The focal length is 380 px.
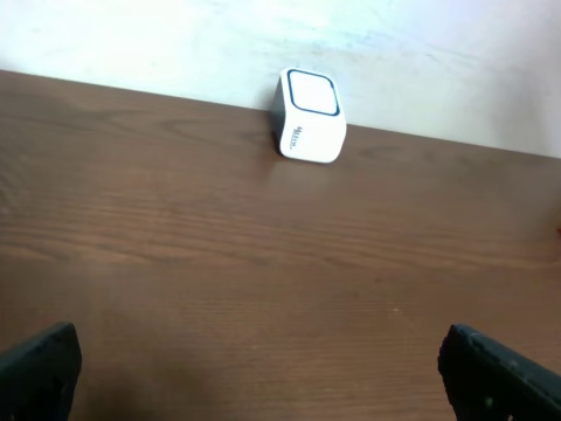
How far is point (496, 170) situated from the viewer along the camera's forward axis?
71.1 centimetres

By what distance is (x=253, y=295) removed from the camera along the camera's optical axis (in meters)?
0.317

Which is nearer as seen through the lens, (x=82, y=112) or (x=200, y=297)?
(x=200, y=297)

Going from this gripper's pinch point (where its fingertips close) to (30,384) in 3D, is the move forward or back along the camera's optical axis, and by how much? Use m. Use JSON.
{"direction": "back", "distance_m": 0.020}

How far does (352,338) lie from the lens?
0.312 metres

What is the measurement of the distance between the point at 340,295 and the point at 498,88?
1.921 ft

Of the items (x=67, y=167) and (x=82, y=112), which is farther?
(x=82, y=112)

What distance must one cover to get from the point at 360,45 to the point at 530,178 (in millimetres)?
412

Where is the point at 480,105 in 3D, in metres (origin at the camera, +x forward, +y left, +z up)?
(0.730, -0.373, 0.196)

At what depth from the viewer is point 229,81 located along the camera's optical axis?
58.0 centimetres

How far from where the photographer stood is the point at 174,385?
0.784 feet

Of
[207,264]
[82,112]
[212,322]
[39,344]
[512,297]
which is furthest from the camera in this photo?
[82,112]

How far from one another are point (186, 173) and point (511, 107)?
0.657 m

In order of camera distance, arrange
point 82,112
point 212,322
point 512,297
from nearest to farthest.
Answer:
point 212,322
point 512,297
point 82,112

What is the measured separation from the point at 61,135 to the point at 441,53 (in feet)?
1.931

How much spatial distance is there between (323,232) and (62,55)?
16.75 inches

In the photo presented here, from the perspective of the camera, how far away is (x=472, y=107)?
72.7 cm

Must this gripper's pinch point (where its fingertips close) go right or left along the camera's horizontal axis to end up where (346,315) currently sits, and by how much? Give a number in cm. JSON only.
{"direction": "right", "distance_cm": 6.3}

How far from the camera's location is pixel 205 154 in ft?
1.527

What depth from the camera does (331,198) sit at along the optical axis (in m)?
0.472

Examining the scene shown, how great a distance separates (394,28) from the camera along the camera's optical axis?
0.597m

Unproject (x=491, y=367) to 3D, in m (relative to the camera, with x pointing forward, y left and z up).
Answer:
(0.076, -0.041, -0.031)

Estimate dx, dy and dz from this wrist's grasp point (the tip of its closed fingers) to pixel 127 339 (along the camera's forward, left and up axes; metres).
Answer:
(0.157, 0.097, -0.054)

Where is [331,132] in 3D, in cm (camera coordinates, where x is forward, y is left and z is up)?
(50.3, -6.5, 10.2)

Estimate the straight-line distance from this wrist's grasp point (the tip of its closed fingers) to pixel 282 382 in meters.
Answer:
0.189

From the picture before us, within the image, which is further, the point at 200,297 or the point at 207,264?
the point at 207,264

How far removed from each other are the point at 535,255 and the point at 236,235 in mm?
400
